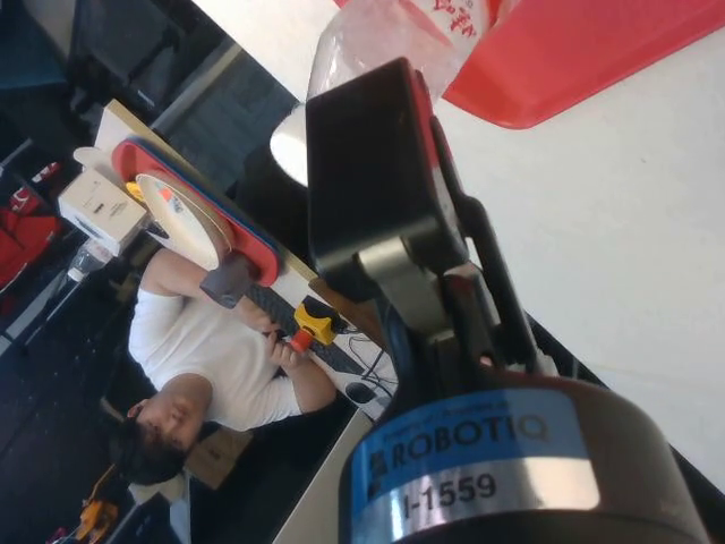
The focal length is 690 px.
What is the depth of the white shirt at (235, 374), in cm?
195.0
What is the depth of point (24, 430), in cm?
398.6
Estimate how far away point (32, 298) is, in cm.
396.0
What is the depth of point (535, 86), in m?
0.497
